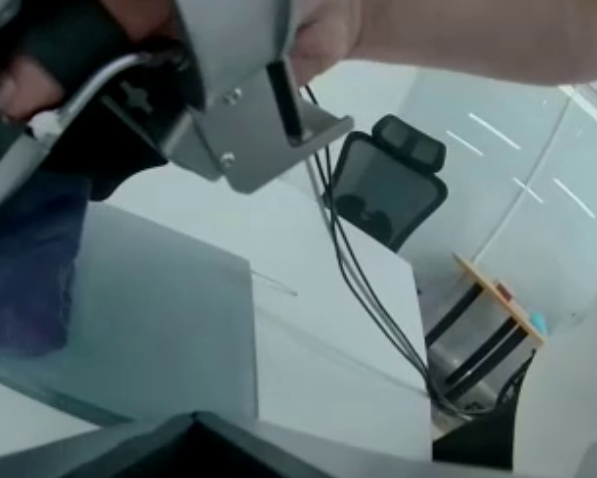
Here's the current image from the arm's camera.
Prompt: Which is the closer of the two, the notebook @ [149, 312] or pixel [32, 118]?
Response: Pixel [32, 118]

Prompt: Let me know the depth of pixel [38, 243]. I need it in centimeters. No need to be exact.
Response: 8 centimeters

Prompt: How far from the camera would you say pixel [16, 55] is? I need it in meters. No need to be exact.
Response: 0.05 meters

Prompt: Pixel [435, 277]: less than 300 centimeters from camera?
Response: Yes

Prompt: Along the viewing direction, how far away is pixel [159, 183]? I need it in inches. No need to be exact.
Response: 12 inches

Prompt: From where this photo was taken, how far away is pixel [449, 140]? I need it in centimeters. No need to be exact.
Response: 222 centimeters

